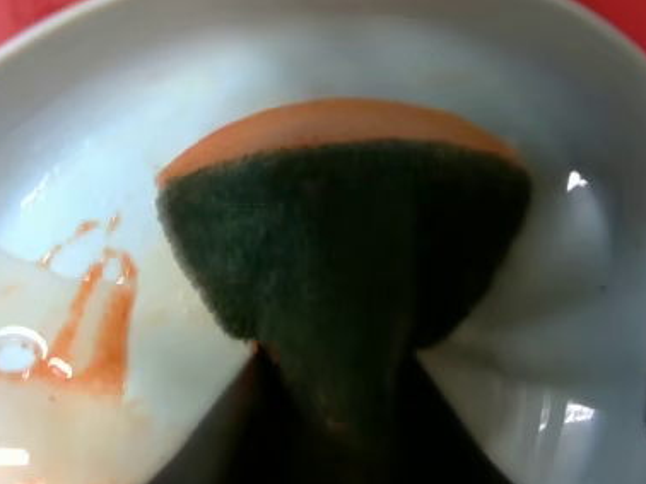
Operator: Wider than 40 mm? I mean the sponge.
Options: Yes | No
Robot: Yes
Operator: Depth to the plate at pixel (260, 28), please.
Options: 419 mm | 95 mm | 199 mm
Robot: 95 mm
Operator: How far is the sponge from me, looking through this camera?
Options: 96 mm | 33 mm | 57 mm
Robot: 96 mm
